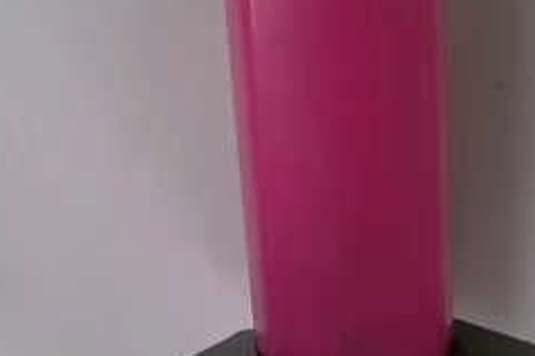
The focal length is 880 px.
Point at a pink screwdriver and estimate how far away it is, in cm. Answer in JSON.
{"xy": [330, 77], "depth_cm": 7.9}
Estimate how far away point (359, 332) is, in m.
0.09
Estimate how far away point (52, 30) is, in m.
0.10
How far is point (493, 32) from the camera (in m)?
0.10
